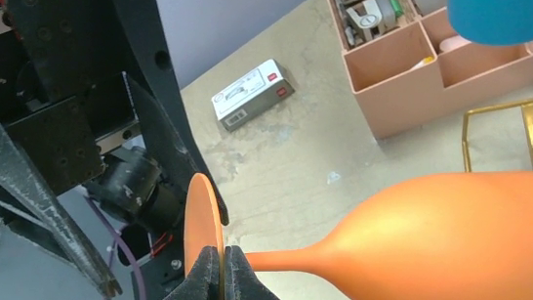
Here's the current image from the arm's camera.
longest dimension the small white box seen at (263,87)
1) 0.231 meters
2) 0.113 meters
2
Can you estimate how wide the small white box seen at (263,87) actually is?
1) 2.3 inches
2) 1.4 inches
1
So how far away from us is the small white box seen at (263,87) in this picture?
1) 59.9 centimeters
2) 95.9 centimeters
1
